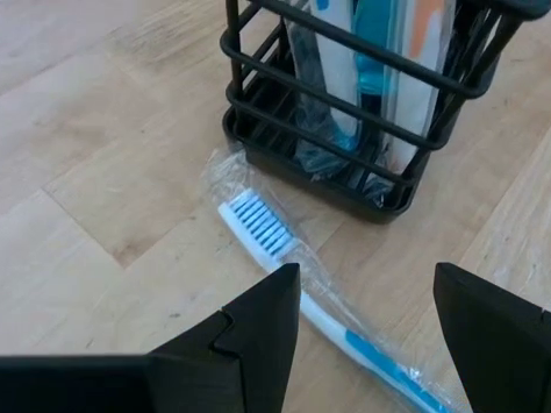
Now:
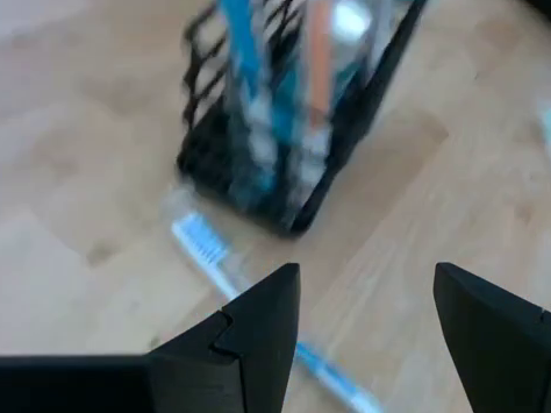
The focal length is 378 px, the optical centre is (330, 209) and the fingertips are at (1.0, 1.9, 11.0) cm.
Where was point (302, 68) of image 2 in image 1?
out of view
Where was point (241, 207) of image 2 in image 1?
[311, 176]
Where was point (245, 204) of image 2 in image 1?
[317, 172]
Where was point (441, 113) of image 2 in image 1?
out of view
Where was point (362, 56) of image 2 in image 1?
out of view
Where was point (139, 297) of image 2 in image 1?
[182, 299]
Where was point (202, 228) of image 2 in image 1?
[260, 210]
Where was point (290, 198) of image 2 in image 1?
[382, 161]
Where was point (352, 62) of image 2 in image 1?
out of view
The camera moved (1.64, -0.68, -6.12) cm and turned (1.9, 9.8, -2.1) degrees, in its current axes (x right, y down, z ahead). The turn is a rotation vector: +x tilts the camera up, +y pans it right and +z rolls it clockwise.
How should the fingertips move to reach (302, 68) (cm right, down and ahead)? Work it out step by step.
Match in image 1: out of view, so can't triangulate
Depth by eye ≈ 14.9 cm
Right of the camera = (x − centre x) × depth ÷ focal length = (302 − 330) × 14.9 ÷ 378 = -1.1 cm
Down from the camera = (y − centre y) × depth ÷ focal length = (68 − 209) × 14.9 ÷ 378 = -5.6 cm
Offset = (right, down, depth) − fingertips = (-1.1, -5.6, 14.9) − (1.0, 1.9, 11.0) = (-2.1, -7.5, 3.9) cm
Between the fingers? no
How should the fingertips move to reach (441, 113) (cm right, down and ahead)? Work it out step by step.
Match in image 1: out of view, so can't triangulate
Depth by eye ≈ 31.2 cm
Right of the camera = (x − centre x) × depth ÷ focal length = (441 − 330) × 31.2 ÷ 378 = 9.2 cm
Down from the camera = (y − centre y) × depth ÷ focal length = (113 − 209) × 31.2 ÷ 378 = -7.9 cm
Offset = (right, down, depth) − fingertips = (9.2, -7.9, 31.2) − (1.0, 1.9, 11.0) = (8.2, -9.8, 20.2) cm
Between the fingers? no
